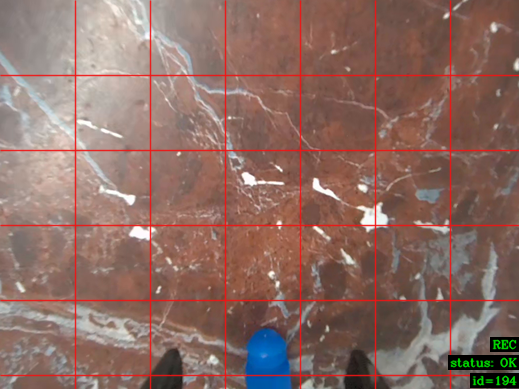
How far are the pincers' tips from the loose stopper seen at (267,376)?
roughly 0.028 m
